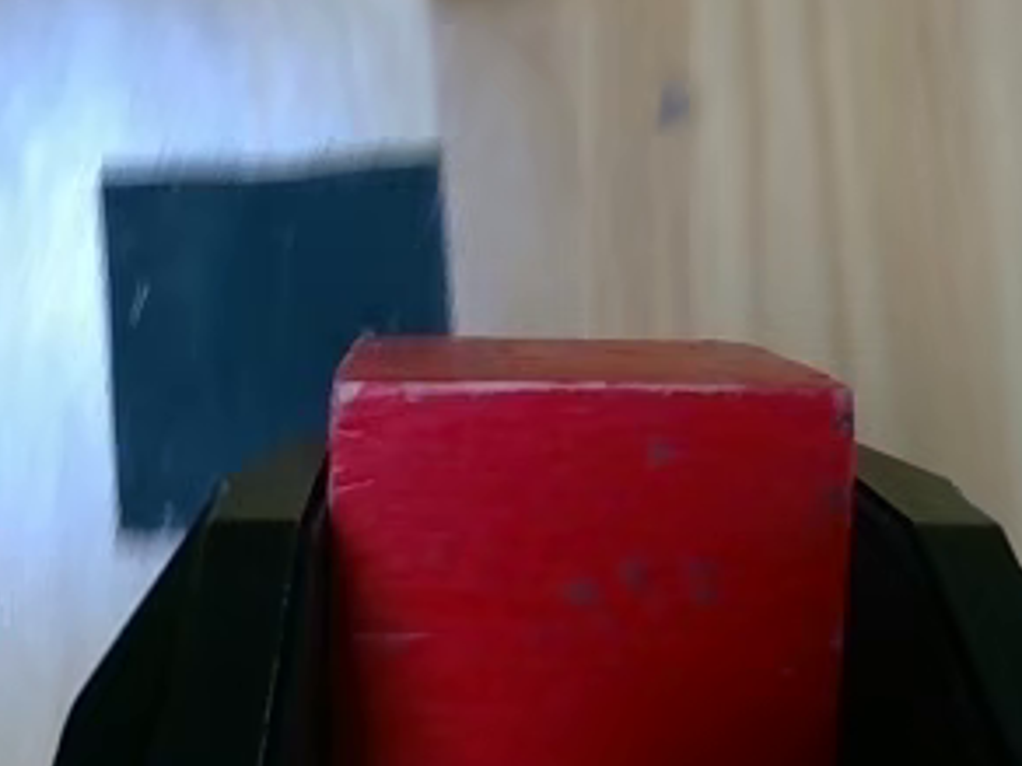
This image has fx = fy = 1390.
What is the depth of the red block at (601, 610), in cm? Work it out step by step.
Real size ≈ 4.1 cm
Edges: (335, 606), (842, 615)
Apparent size = √((842 - 335)² + (615 - 606)²) = 507 px
Depth = focal length × real size / apparent size = 1390 × 4.1 / 507 = 11.2 cm
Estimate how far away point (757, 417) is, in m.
0.108
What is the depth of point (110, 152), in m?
0.203
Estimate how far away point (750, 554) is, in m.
0.110
